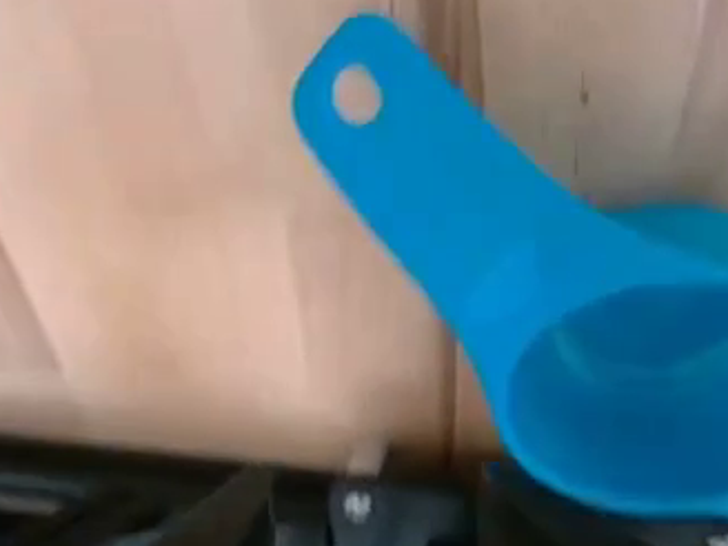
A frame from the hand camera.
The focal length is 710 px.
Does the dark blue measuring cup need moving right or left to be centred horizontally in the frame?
left
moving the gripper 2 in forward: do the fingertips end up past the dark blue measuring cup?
nope
